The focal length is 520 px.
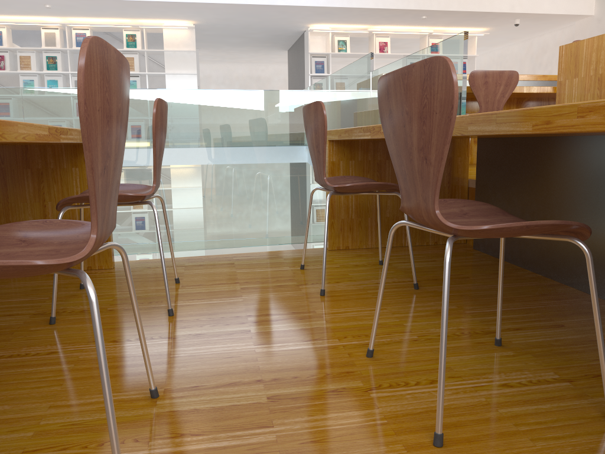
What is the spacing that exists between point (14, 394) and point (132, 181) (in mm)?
1402

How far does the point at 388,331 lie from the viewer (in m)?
1.53

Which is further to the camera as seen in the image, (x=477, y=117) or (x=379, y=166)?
(x=379, y=166)

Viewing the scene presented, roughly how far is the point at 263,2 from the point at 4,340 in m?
6.28

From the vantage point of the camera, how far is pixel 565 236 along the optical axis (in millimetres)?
1039

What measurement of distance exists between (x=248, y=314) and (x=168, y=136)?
112 centimetres

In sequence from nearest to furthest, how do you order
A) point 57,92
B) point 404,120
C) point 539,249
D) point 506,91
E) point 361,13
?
point 404,120
point 539,249
point 57,92
point 506,91
point 361,13

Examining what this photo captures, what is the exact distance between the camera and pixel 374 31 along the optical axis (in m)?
8.22

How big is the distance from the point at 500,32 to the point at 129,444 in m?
9.48

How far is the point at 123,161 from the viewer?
2416 millimetres

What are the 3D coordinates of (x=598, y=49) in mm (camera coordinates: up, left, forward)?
(705, -1181, 2088)

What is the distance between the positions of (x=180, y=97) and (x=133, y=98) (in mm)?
208

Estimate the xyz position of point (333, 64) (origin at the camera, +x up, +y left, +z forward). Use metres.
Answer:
(3.80, -0.73, 12.29)

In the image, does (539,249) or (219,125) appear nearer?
(539,249)

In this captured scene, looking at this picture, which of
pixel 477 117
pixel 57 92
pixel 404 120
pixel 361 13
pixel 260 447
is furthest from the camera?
pixel 361 13

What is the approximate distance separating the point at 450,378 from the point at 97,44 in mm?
1006

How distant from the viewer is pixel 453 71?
2.84 feet

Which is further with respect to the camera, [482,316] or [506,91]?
[506,91]

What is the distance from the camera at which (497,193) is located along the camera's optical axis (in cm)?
243

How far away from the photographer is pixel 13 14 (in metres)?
7.18

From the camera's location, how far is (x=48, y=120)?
2310 mm

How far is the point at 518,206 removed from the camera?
2268 millimetres

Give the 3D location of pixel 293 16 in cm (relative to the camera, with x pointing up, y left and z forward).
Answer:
(302, 13, 752)
